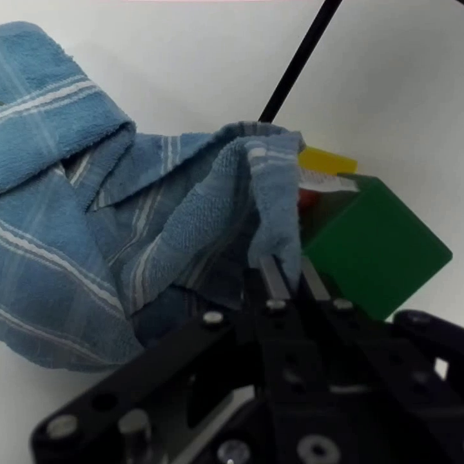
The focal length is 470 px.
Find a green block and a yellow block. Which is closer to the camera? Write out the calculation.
Green block: at (370, 245), depth ≈ 20.8 cm
Yellow block: at (321, 160), depth ≈ 31.6 cm
Depths: 20.8 < 31.6
Closer: green block
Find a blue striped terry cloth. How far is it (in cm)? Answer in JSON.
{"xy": [107, 223], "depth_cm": 31.6}
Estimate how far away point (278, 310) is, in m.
0.128
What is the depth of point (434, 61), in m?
0.324
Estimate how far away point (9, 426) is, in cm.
39.7
